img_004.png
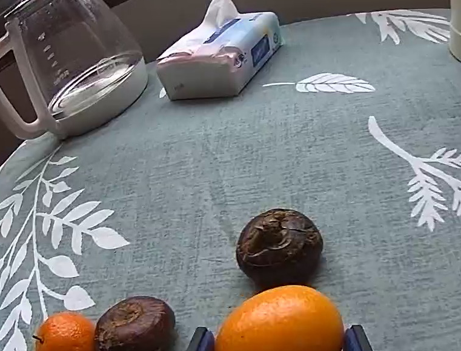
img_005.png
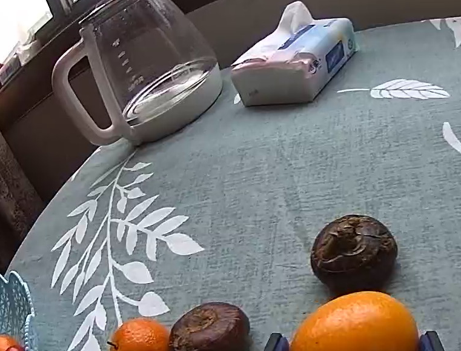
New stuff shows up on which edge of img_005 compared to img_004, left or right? Left
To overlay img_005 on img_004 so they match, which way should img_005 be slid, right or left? Left
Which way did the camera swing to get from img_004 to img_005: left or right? Left
